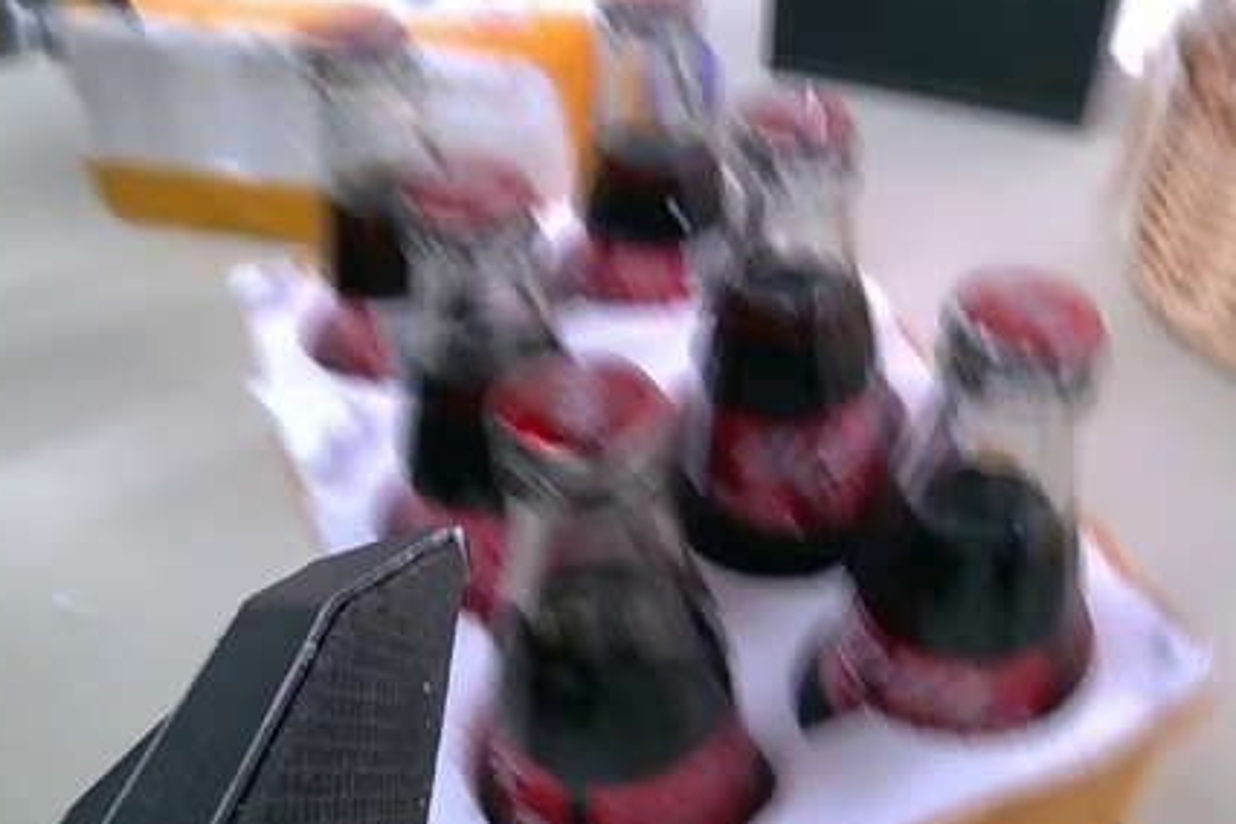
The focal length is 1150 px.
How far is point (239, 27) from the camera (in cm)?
49.7
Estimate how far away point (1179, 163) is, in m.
0.482
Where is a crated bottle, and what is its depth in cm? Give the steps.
Position in the image: (964, 633)
Opposite edges: (923, 726), (1090, 299)
Span in the image = sqrt((1090 - 923)^2 + (726 - 299)^2) = 458 px
Actual span ≈ 8.8 cm
Distance = focal length * actual span / span in the image = 1150 * 8.8 / 458 = 22.1 cm
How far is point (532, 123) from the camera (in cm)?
50.7
